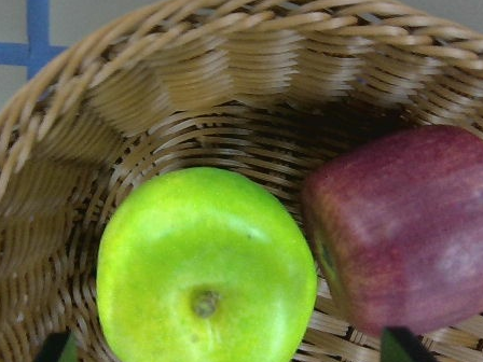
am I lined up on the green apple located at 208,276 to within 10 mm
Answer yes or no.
No
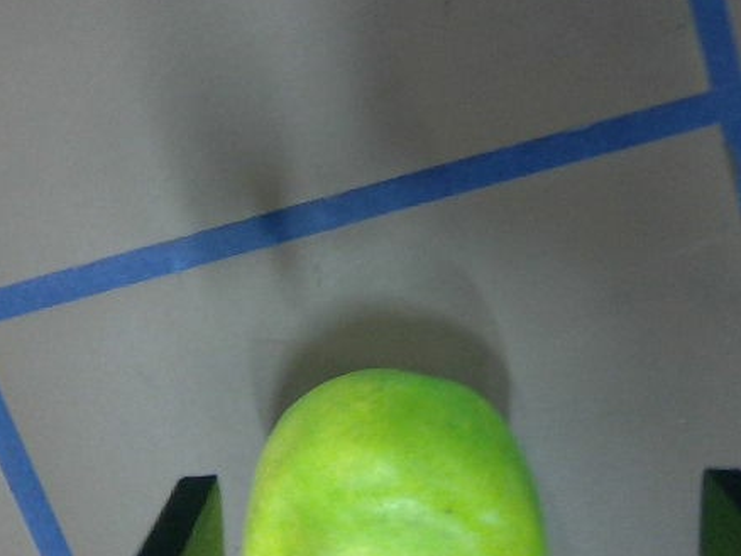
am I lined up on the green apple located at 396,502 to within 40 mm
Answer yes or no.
Yes
